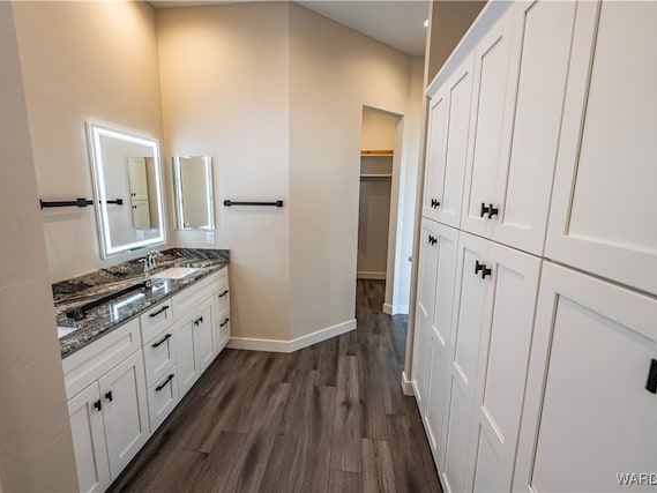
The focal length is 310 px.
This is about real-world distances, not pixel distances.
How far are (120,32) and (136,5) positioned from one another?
347 millimetres

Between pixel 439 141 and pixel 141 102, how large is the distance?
2.32m

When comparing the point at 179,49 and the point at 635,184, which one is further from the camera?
the point at 179,49

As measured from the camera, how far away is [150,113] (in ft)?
8.50

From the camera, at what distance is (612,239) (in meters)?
0.64

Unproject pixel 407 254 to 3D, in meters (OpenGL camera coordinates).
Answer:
(0.95, -0.10, -3.92)

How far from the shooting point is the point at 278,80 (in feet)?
8.60

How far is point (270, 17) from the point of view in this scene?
2.55m

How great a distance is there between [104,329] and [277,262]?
1.57 meters

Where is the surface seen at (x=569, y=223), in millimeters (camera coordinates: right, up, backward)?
(560, 54, -764)

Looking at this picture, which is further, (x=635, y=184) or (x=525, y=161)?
(x=525, y=161)

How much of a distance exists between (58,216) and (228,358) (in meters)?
1.78

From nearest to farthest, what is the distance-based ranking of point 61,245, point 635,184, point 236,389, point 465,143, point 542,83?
point 635,184 → point 542,83 → point 465,143 → point 61,245 → point 236,389

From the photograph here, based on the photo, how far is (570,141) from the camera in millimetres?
757

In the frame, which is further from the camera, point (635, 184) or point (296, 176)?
point (296, 176)

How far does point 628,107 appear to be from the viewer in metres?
0.61

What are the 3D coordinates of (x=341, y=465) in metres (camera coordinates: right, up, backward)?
(0.07, -1.25, -1.80)

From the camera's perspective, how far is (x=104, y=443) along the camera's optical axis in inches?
57.7

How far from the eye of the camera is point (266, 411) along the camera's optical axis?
2.20 m

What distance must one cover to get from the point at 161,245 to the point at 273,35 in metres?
2.05

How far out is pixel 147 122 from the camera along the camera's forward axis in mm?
2555

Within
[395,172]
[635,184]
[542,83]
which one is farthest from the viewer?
[395,172]

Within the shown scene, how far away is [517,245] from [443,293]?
766 millimetres
